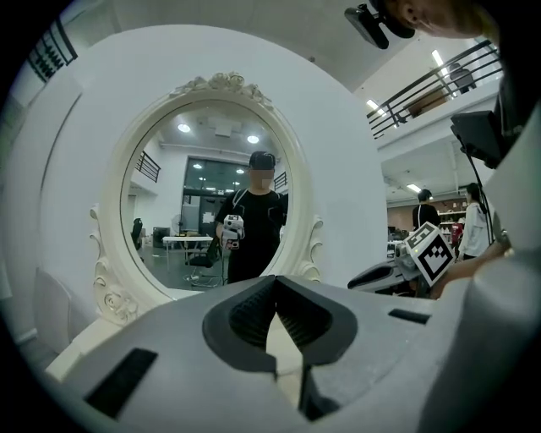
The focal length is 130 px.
Operator: Less than 8 inches from the camera: is that where the point at x=285, y=239 is? True or false?
Robot: False.
Operator: How far is the point at x=287, y=265 from the point at x=287, y=235?
Robot: Around 2.9 inches.
Operator: Find the distance between the point at x=387, y=183 and the point at x=285, y=239.
Robot: Around 184.1 inches.
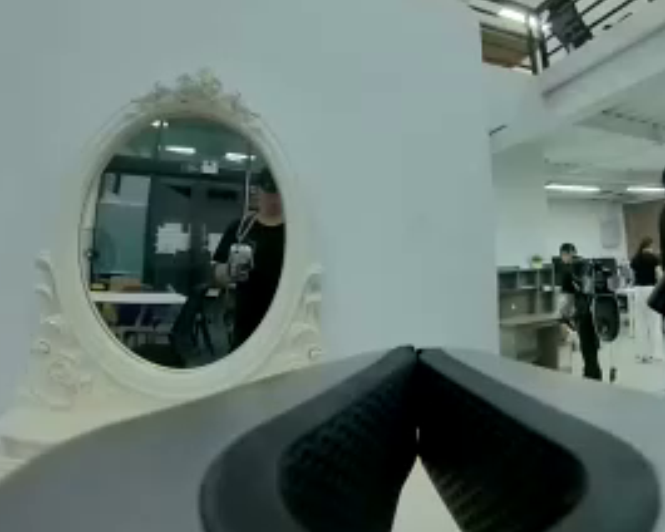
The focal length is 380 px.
Operator: Less than 60 inches from the camera: is that where the point at x=139, y=342 is? True or false?
Robot: True.
Operator: How far is the point at x=139, y=342 from the point at x=314, y=420?
Robot: Around 35.1 inches.
Operator: Find the distance between the point at x=493, y=493 and the point at x=159, y=69.
Robot: Around 39.1 inches.
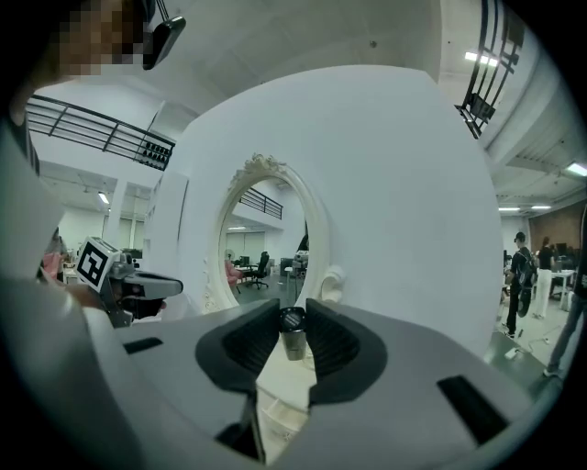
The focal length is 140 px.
Operator: Less than 10 inches from the camera: is that where the point at x=340, y=128 is? True or false?
Robot: False.
Operator: How far is the point at x=315, y=236 from the point at x=214, y=303?
Robot: Around 21.8 inches.
Operator: Find the distance between the point at x=234, y=185 and the point at x=183, y=227.
Robot: Around 32.3 inches.
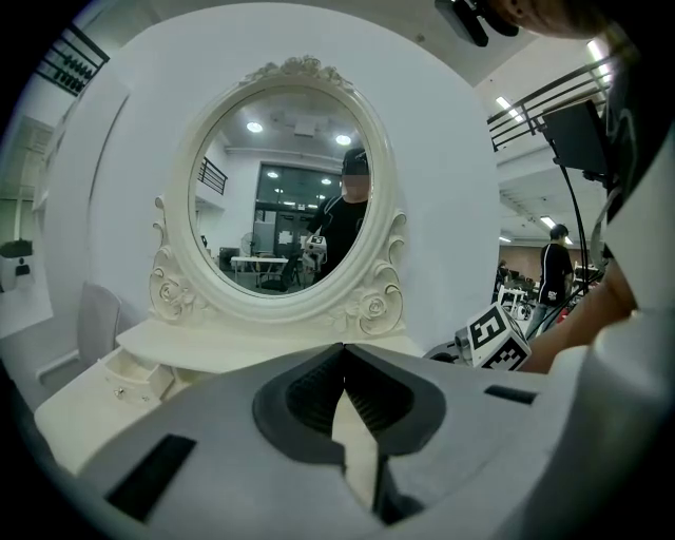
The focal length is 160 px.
Operator: Less than 5 inches from the camera: is that where the point at x=481, y=327 is? True or false?
Robot: False.
Operator: How far is the point at x=413, y=193 from the point at x=273, y=296?
Robot: Around 17.7 inches.
Operator: Find the distance between the point at x=242, y=371 and the point at x=481, y=327.
Robot: Around 10.7 inches.
